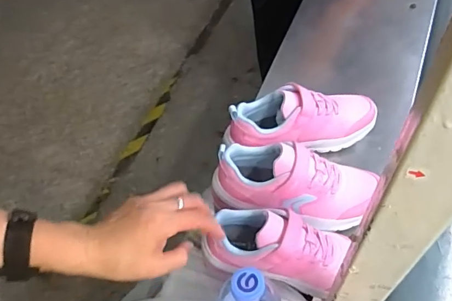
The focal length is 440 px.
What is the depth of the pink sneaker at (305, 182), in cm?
61.3
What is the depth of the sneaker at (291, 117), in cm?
67.6
